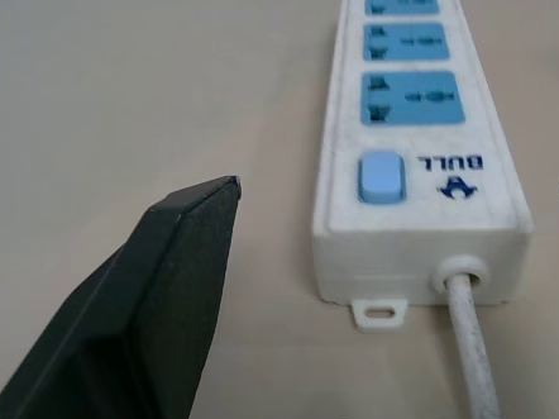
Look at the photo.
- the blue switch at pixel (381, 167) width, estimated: 1.1 centimeters
